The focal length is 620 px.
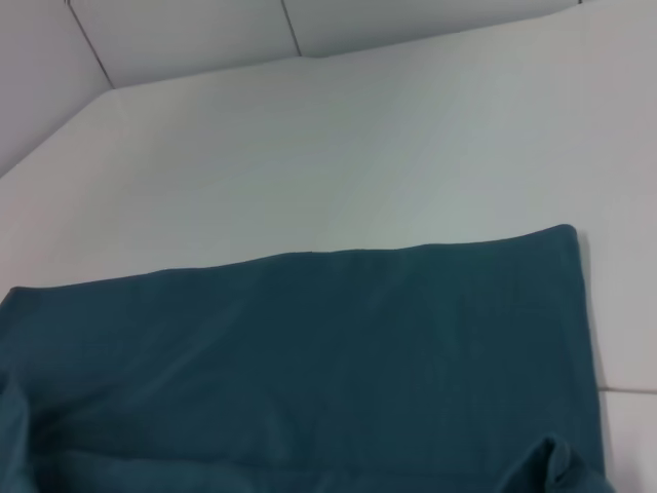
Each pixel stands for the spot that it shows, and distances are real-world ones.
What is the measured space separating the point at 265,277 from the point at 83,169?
45.6 centimetres

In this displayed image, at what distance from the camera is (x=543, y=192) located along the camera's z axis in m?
0.492

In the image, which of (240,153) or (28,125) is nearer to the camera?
(240,153)

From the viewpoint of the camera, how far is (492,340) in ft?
1.288

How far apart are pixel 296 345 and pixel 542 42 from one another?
17.86 inches

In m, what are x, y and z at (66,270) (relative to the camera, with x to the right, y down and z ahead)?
(-0.277, 0.023, 0.647)

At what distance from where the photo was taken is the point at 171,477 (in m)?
0.385

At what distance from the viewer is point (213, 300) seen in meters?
0.517

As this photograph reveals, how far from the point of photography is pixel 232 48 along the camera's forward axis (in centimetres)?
91.8

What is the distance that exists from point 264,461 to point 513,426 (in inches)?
5.75

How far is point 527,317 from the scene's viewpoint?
15.68 inches

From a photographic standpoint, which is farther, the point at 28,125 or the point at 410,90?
the point at 28,125

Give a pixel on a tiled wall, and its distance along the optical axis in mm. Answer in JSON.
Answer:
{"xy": [186, 32], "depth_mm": 926}

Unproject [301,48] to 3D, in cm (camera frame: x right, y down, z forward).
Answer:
(-4.8, -28.1, 87.9)

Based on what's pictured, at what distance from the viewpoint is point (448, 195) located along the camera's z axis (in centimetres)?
53.1

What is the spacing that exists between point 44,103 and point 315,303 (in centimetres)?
74.3

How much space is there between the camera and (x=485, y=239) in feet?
1.544

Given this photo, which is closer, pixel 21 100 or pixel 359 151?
pixel 359 151
